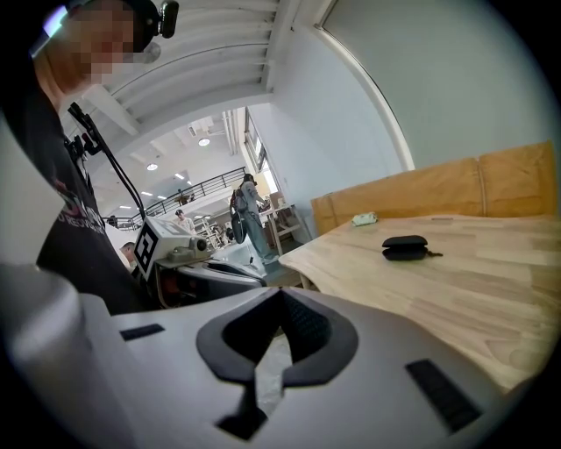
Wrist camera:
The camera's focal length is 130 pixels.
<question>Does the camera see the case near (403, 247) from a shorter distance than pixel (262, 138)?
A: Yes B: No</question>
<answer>A</answer>
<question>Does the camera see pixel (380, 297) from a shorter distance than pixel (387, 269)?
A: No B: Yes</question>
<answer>B</answer>
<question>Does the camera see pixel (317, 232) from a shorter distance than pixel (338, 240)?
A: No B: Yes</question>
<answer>A</answer>
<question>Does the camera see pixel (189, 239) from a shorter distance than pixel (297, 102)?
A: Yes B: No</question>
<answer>A</answer>
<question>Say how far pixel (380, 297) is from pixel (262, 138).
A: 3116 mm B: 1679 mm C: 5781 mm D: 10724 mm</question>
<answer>A</answer>
